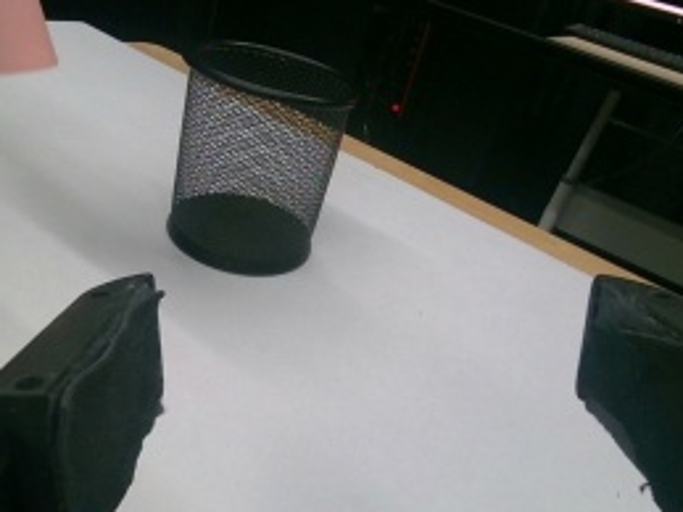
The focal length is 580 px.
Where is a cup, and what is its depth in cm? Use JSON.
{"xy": [257, 157], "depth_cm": 27.2}
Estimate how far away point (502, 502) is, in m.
0.22
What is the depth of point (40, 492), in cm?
6.3
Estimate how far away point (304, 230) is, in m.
0.31
